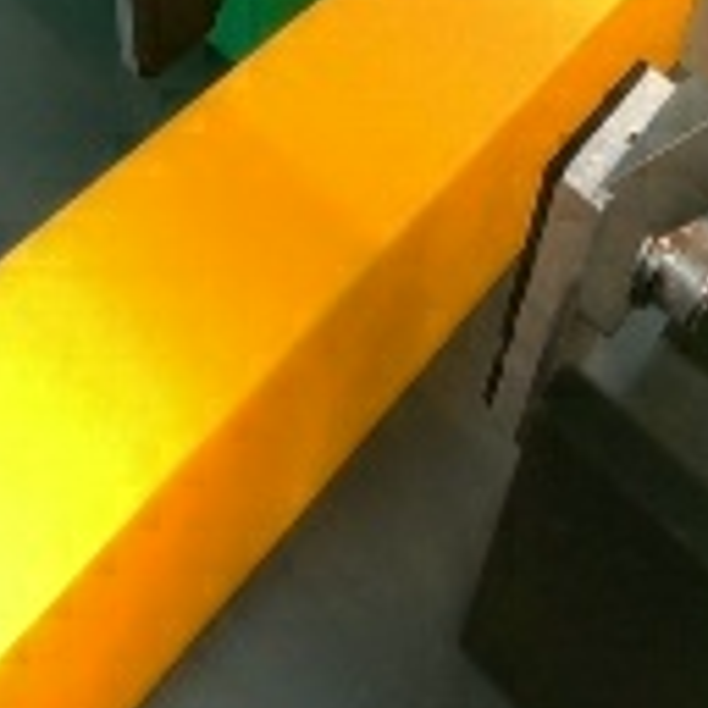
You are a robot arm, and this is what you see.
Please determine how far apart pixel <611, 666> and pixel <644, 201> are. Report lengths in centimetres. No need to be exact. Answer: I'd say 4 centimetres.
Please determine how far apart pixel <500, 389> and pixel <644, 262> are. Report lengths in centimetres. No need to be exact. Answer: I'd say 3 centimetres.
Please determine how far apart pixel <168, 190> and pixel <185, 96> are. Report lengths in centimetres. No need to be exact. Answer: I'd say 7 centimetres.
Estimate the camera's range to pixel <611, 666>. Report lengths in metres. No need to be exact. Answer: Roughly 0.11 metres from the viewpoint.
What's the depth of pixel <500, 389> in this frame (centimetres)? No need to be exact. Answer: Depth: 12 centimetres.
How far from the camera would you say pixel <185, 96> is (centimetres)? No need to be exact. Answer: Estimated at 19 centimetres.
